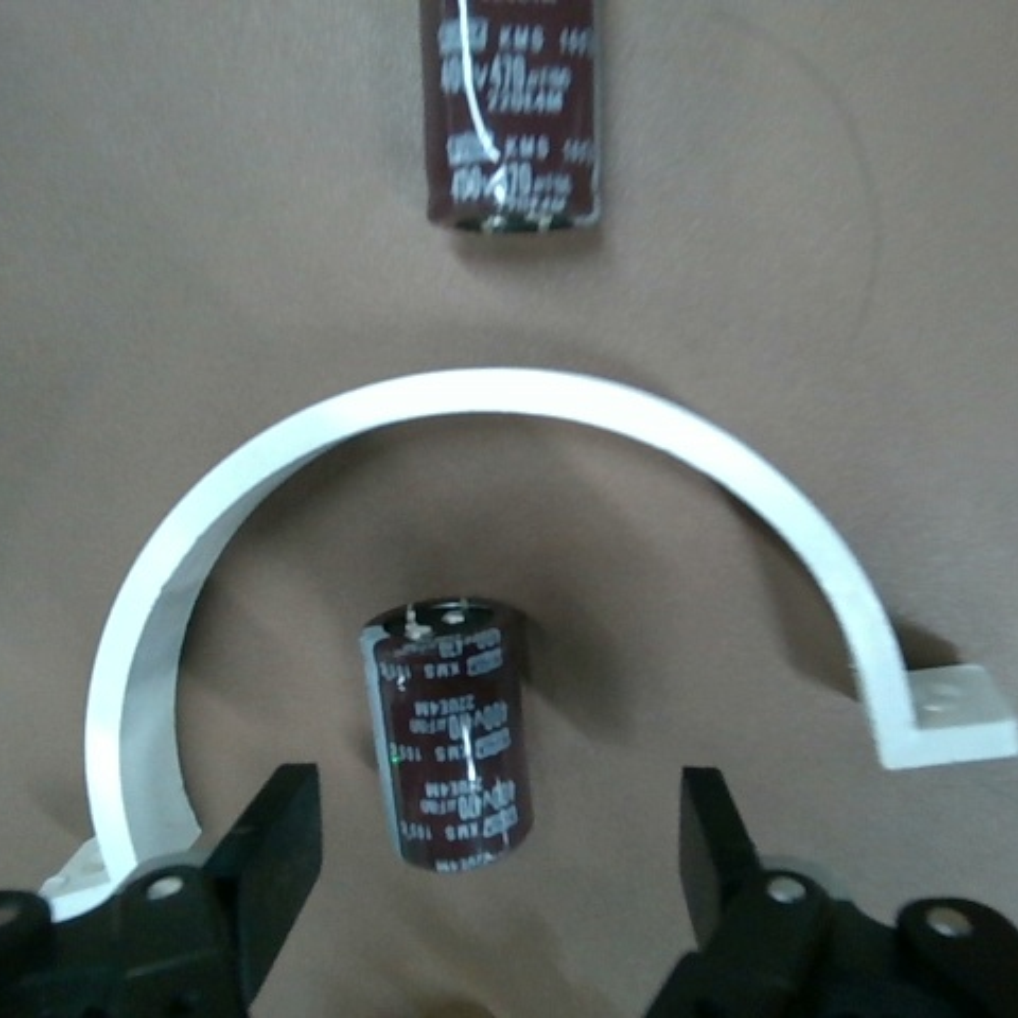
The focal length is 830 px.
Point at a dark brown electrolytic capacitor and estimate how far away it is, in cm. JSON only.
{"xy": [512, 138], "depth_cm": 12.9}
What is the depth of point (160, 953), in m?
0.092
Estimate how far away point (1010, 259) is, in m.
0.154
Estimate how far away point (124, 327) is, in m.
0.165
